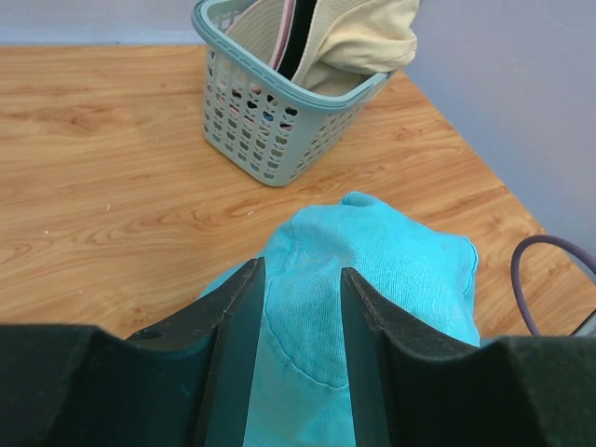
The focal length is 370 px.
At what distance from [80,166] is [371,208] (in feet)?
1.227

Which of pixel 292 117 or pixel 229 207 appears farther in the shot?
pixel 229 207

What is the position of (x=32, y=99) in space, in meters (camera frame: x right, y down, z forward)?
(-0.343, -0.161, 0.454)

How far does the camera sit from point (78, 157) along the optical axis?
0.431m

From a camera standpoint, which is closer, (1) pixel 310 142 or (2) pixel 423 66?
(1) pixel 310 142

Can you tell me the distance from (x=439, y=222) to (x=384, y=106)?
0.903ft

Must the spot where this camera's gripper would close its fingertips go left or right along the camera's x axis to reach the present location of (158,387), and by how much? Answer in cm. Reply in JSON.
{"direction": "left", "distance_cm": 2.0}

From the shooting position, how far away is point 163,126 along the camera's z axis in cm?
50.3

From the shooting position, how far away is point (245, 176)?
1.648ft

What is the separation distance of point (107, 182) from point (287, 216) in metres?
0.223

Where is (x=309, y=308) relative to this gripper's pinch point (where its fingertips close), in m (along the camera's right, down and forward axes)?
(0.004, 0.022, 0.033)

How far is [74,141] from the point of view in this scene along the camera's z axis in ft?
1.450

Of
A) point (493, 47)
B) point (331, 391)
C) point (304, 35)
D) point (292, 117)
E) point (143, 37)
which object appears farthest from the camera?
point (493, 47)

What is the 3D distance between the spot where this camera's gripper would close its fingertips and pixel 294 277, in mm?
45

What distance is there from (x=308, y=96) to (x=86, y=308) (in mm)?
297

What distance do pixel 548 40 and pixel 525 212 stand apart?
31.0cm

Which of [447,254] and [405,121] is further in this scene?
[405,121]

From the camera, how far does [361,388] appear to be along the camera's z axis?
8.9cm

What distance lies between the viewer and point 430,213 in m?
0.592

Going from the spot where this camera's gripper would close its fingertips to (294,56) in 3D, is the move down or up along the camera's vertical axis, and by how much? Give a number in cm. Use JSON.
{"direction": "up", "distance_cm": 18.8}

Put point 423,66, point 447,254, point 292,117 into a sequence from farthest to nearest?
point 423,66
point 292,117
point 447,254

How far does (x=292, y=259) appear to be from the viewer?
0.207 meters

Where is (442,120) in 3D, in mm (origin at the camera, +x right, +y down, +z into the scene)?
(298, -227, 775)

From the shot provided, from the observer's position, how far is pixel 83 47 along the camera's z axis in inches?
20.97

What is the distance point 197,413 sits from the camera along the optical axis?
0.065m

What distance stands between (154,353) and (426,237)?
0.184 meters

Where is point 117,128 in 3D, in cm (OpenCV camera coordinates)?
(-24.4, -12.9, 47.4)
